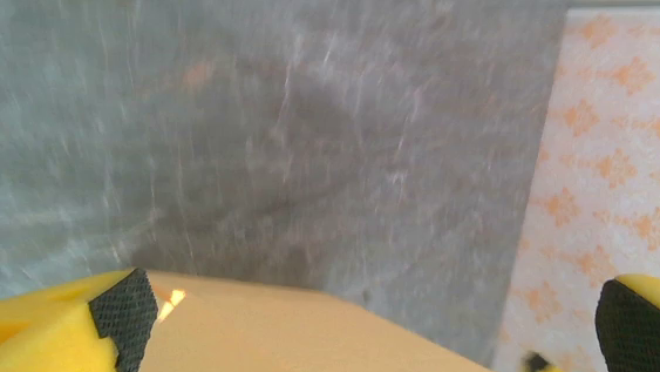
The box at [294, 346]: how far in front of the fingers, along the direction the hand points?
5.8 cm
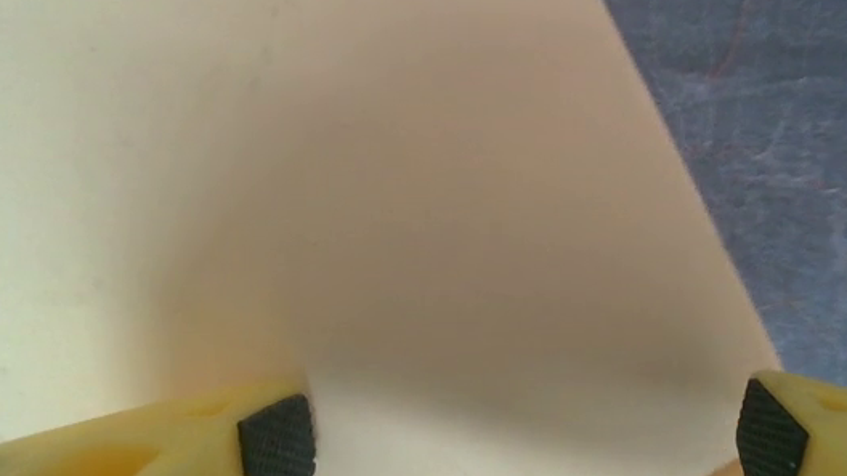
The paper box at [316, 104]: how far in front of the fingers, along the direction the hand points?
4.2 cm
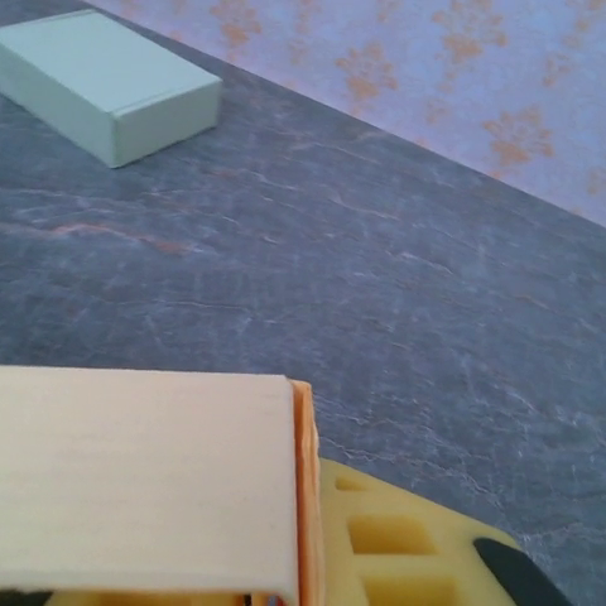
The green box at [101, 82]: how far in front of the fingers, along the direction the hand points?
30.7 cm
